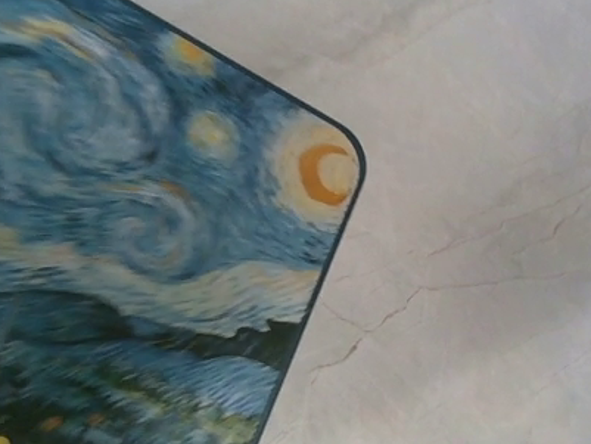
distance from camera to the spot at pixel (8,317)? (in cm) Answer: 14.4 cm
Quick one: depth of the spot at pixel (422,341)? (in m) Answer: 0.268 m
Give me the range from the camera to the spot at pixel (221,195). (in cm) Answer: 16.9 cm
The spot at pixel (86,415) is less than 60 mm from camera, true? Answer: no
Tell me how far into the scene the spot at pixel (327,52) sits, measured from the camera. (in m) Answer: 0.281 m
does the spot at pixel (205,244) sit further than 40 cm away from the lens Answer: no
